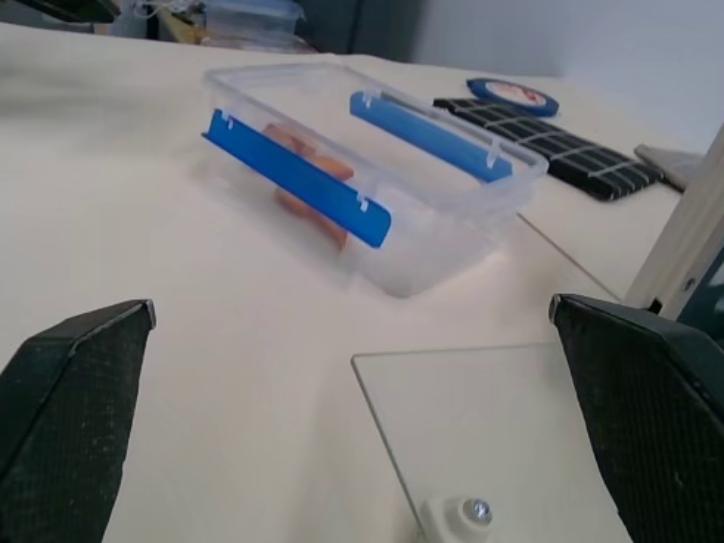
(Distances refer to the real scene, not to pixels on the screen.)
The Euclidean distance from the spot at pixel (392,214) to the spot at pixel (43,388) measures 25 centimeters.
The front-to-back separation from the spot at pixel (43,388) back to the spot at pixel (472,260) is 31 centimeters.
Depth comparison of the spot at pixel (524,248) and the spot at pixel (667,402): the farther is the spot at pixel (524,248).
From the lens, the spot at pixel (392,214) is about 31 centimeters away.
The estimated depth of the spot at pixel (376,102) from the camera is 43 centimeters.
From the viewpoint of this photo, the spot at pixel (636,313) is 9 centimeters away.
